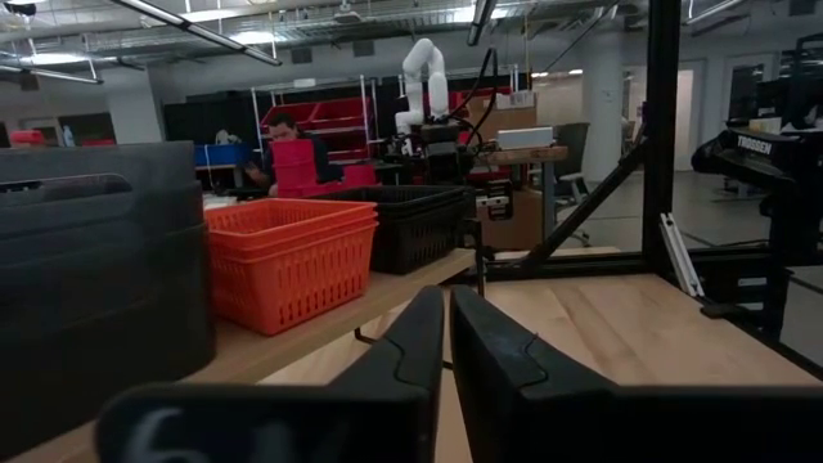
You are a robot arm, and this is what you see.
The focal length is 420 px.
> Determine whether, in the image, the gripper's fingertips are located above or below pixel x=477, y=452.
Above
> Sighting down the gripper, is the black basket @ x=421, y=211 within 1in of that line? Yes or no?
No
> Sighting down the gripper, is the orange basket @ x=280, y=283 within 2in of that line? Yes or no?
No
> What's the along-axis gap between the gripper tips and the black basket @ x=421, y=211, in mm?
252mm
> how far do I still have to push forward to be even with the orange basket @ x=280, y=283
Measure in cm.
14.5cm
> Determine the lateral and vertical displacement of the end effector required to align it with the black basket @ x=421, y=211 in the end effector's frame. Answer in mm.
5mm to the left, 49mm down
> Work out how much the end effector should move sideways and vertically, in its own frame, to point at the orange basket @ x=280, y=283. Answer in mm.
97mm to the left, 66mm down
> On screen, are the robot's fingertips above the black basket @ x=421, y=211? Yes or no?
No
